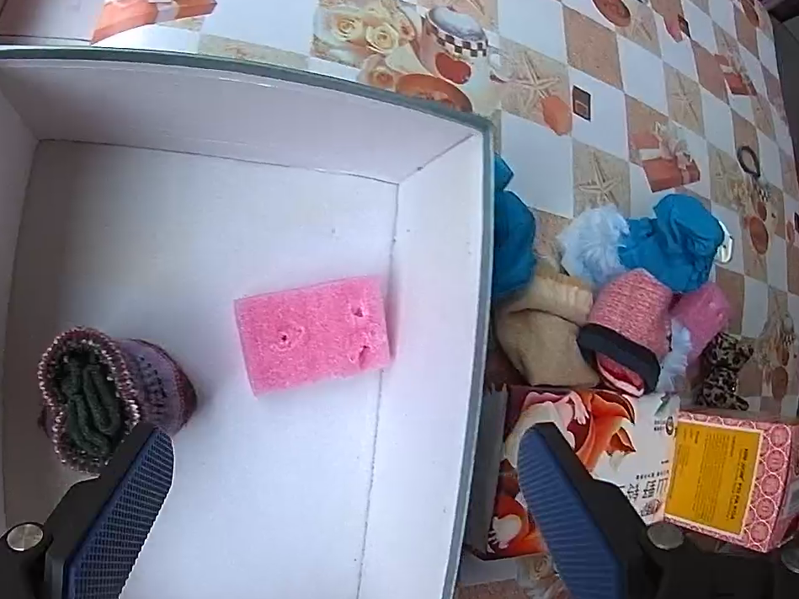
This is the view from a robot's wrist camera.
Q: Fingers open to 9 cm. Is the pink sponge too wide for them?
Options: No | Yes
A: No
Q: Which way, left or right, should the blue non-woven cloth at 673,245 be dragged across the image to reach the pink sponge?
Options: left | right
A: left
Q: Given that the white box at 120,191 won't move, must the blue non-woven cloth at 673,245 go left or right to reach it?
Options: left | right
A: left
